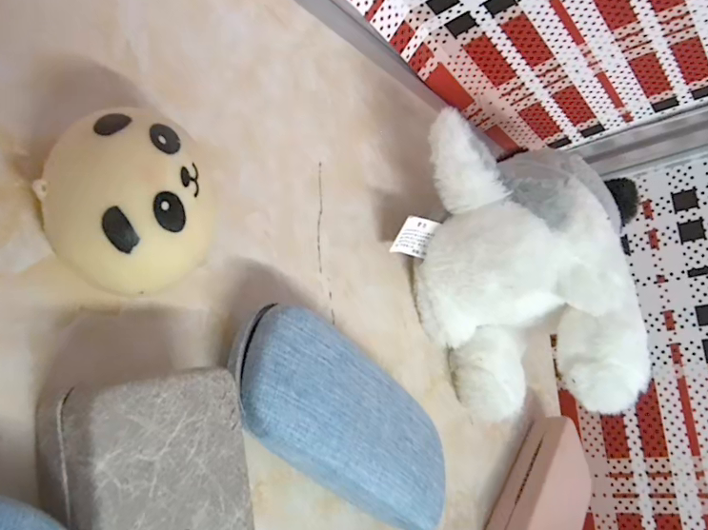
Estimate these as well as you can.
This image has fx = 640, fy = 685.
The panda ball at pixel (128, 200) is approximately 0.06 m in width.
